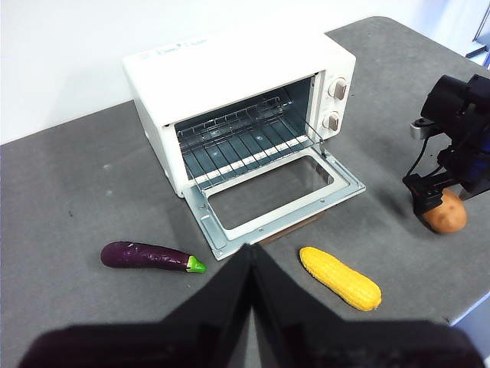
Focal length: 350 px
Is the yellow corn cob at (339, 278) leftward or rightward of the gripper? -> Right!
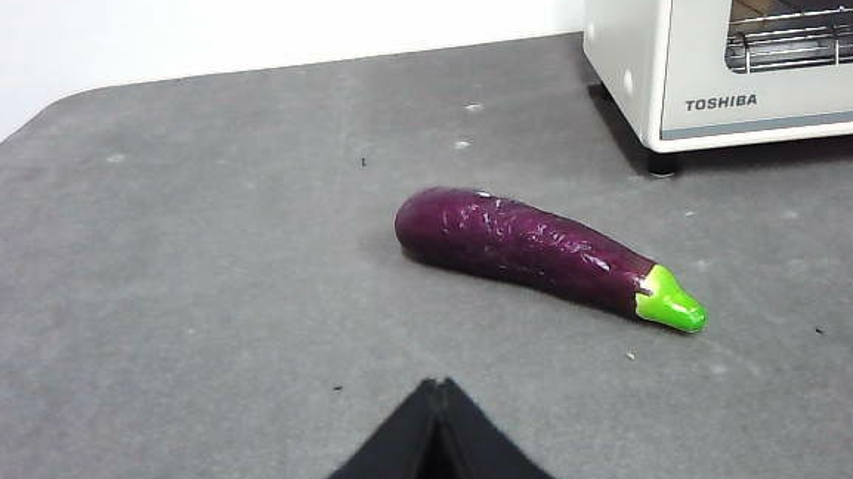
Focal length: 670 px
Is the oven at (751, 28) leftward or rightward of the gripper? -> Right!
